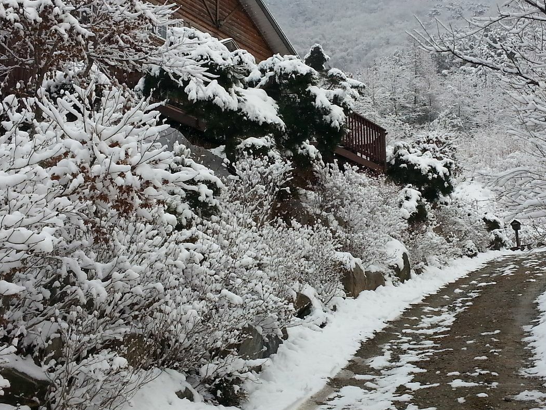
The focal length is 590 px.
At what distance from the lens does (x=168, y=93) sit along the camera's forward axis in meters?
11.6

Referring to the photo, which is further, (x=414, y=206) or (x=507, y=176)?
(x=414, y=206)

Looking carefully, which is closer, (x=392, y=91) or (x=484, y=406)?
(x=484, y=406)

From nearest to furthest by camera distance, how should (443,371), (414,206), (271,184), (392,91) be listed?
(443,371) → (271,184) → (414,206) → (392,91)

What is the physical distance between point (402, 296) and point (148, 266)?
10.5 metres

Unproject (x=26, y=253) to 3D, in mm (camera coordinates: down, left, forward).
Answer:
(349, 1779, 4421)

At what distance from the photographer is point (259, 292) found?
25.4 feet

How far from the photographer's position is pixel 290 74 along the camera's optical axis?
44.5 feet

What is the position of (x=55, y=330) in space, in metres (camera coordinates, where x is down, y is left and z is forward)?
(1.11, 1.93, 5.44)

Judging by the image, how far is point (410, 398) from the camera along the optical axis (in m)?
7.44

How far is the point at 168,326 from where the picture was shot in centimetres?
626

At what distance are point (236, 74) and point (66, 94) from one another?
5.77 m

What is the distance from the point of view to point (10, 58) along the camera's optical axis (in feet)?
29.6

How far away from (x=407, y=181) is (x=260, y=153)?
32.6 ft

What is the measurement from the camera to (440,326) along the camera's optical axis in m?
11.7

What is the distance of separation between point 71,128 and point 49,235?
176 cm

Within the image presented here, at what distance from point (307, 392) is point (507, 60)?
498 cm

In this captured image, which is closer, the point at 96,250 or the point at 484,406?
the point at 96,250

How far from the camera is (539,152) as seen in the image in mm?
6017

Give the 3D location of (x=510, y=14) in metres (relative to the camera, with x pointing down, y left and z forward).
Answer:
(-2.00, -2.49, 5.89)

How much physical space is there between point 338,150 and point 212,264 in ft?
32.6

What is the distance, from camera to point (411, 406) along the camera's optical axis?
715 cm

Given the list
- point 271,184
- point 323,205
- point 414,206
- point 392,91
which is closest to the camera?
point 271,184
